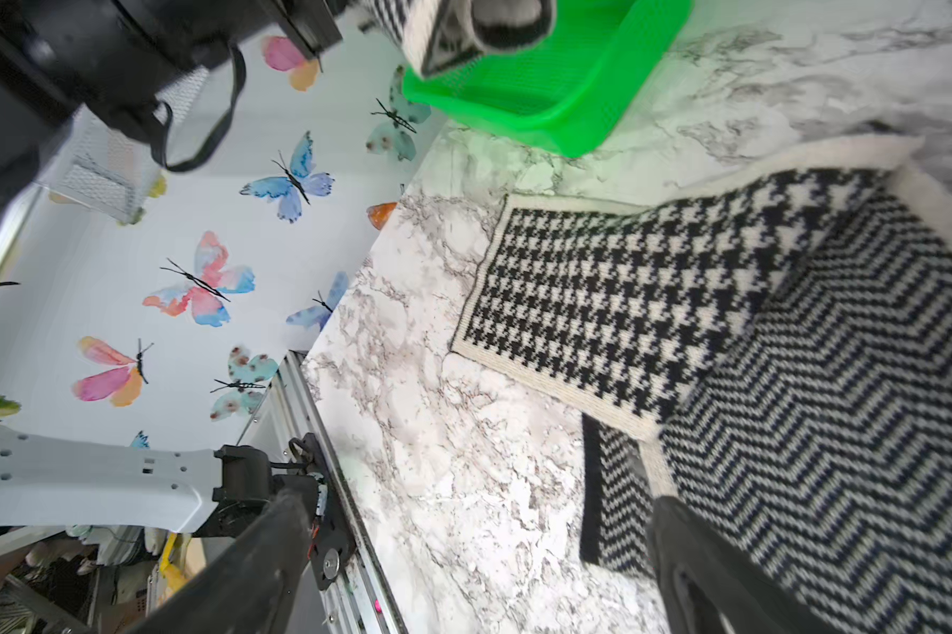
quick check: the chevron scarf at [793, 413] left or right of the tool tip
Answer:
right
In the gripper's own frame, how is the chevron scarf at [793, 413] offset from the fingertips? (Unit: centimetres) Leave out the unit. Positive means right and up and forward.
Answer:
(20.1, -6.1, 11.3)
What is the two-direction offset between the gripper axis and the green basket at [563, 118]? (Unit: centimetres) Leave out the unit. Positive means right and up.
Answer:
(8.5, 9.4)
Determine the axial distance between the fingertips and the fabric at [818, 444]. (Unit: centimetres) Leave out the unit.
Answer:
9.7
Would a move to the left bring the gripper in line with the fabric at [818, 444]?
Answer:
no
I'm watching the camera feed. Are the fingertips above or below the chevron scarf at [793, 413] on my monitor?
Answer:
below
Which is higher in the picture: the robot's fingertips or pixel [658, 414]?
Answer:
pixel [658, 414]
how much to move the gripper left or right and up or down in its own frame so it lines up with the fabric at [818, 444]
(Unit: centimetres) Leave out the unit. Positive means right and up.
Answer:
(20.7, -7.0)
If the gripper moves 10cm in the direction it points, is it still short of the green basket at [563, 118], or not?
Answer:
yes
